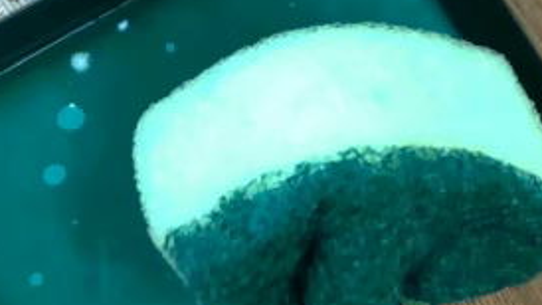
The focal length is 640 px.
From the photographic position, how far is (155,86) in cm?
28.7

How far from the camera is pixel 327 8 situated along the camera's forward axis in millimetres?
300

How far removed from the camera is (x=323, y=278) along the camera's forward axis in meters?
0.069

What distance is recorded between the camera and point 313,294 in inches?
2.81

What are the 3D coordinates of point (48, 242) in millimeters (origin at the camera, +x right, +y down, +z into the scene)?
(-90, 36, 279)

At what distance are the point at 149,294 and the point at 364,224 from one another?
0.771 feet

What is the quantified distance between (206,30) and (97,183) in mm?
81

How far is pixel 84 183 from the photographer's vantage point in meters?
0.282

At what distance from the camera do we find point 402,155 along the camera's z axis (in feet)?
0.186

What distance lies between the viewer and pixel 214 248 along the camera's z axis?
0.060 metres

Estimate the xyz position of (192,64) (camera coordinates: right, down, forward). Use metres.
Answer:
(-0.034, -0.040, 0.290)

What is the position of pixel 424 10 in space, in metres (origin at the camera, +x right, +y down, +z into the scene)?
(0.076, -0.070, 0.307)

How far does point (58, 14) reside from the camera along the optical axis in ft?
0.868

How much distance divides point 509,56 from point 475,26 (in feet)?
0.072

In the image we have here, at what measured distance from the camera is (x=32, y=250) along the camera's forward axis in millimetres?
278
